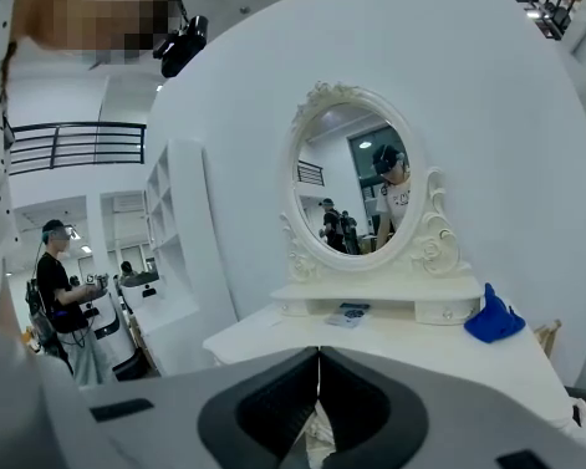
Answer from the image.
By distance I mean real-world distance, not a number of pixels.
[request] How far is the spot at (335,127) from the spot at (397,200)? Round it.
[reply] Somewhere around 36 cm.
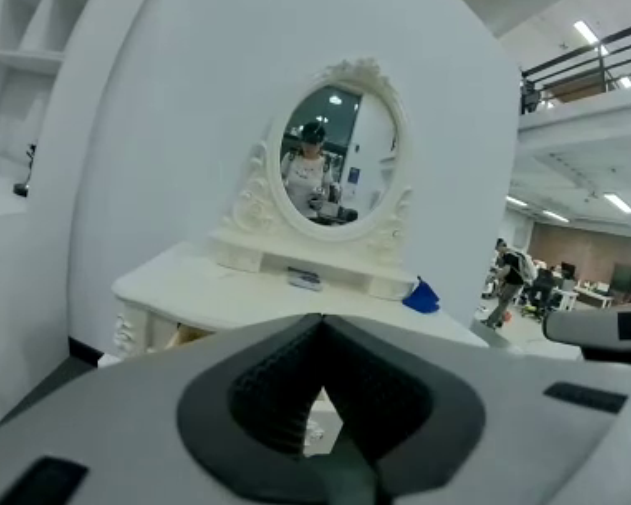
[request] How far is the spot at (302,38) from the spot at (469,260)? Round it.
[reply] Somewhere around 123 cm.
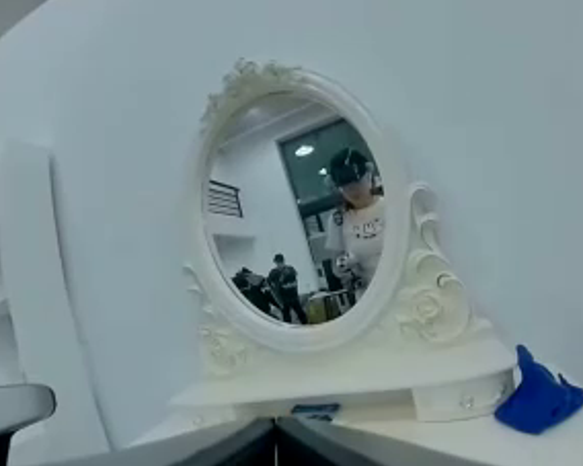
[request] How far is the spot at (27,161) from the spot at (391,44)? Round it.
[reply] Somewhere around 139 cm.
